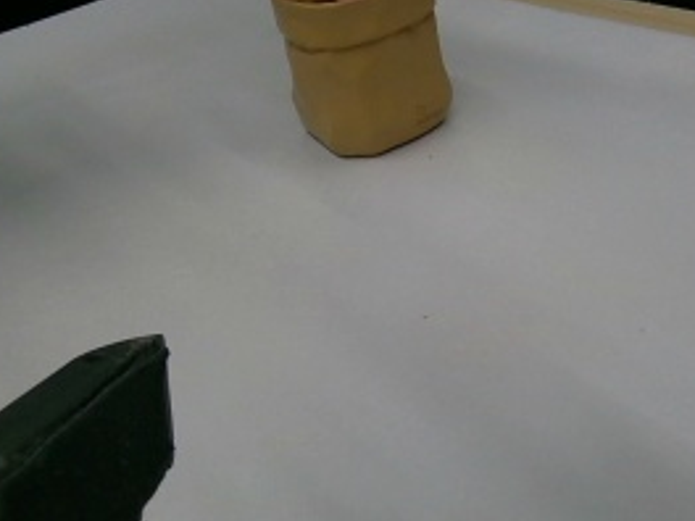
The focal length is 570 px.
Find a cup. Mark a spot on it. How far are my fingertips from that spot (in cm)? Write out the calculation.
Where the fingertips would meet: pixel (436, 343), depth ≈ 11.2 cm
Cup: pixel (364, 74), depth ≈ 26.9 cm
Ahead = object depth - fingertip depth = 26.9 - 11.2 = 15.7 cm
Right of the fingertips ≈ -2.1 cm
Down from the fingertips ≈ -11.7 cm
Straight-line distance = √(ahead² + right² + down²) = √(15.7² + (-2.1)² + (-11.7)²) = 19.7 cm
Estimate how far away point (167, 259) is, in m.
0.264
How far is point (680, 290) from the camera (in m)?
0.211
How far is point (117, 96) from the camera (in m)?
0.399
